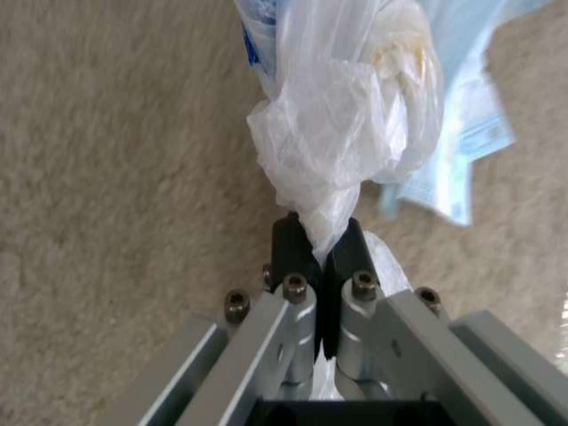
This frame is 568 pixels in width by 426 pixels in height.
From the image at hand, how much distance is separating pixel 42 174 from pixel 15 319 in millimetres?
40

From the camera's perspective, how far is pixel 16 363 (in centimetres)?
10.3

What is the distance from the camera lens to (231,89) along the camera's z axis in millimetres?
128

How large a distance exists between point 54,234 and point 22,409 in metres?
0.049

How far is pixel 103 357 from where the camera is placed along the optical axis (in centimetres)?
11.4

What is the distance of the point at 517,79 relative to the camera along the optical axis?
0.215 m

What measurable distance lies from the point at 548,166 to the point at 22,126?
1.124 feet

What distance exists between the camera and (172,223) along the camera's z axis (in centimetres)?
12.1

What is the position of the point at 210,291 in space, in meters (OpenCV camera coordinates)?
(-0.033, 0.026, 0.130)

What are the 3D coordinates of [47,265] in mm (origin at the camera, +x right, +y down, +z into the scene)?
(-87, 14, 104)

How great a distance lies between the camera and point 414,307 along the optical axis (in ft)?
0.255

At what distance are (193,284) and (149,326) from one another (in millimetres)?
21

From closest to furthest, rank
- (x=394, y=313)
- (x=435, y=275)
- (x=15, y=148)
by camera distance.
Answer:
(x=394, y=313) → (x=15, y=148) → (x=435, y=275)

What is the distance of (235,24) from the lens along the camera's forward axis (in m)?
0.128

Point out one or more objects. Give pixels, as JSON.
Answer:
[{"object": "crumpled white plastic wad", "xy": [343, 135]}]

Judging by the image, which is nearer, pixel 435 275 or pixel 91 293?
pixel 91 293

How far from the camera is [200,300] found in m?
0.128

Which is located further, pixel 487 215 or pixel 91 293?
pixel 487 215
